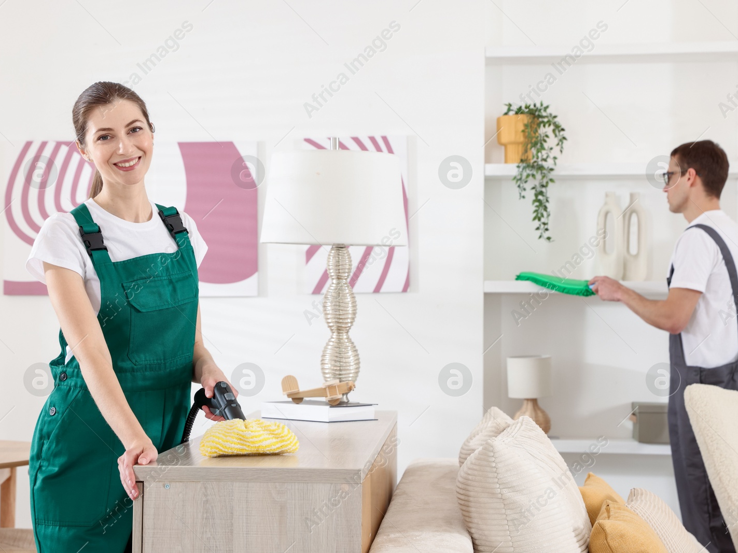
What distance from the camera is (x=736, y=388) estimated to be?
2761 millimetres

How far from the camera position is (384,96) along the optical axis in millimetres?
3296

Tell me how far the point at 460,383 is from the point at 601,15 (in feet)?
6.19

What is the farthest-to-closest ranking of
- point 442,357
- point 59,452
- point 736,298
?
point 442,357 > point 736,298 > point 59,452

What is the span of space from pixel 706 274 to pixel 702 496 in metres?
0.83

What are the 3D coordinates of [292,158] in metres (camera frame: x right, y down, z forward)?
(-0.21, -0.32, 1.94)

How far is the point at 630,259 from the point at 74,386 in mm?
2596

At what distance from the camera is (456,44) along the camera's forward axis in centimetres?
327

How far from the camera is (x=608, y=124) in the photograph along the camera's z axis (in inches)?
135

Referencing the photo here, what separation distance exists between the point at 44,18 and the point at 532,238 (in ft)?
8.43

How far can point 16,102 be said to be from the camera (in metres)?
3.35

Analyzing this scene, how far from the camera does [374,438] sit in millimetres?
1533

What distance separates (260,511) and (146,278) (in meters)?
0.56

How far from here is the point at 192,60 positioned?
3340 millimetres

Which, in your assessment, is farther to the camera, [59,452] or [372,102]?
[372,102]

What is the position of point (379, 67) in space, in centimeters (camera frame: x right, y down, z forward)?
(5, -98, 330)

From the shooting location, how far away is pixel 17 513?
3.33m

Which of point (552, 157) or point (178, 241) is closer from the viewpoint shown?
point (178, 241)

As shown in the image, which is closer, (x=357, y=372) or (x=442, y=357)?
(x=357, y=372)

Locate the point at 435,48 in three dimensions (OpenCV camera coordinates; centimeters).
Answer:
(31, -105, 328)

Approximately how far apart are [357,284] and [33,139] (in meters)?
1.70

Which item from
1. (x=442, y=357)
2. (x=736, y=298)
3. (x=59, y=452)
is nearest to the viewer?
(x=59, y=452)

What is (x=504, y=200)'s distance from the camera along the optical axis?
3427mm
